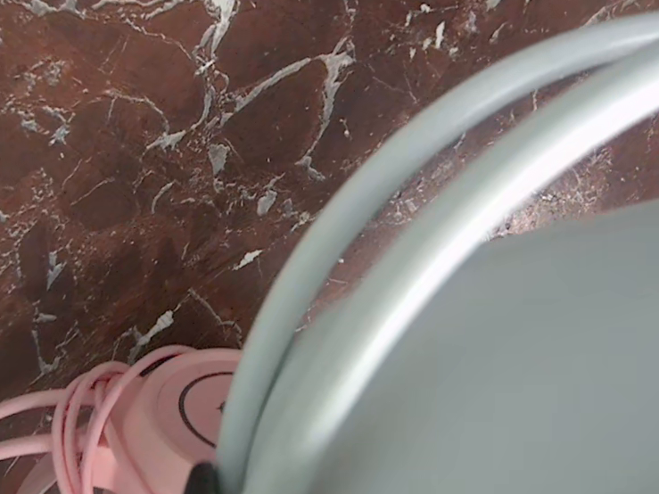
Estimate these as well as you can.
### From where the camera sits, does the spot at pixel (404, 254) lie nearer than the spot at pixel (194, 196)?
Yes.

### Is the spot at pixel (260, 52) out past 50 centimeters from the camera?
No.

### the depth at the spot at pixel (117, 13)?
Around 25.9 centimeters.

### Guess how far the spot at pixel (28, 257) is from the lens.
Around 26.9 centimeters.

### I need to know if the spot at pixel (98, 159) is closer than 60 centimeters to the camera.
Yes.

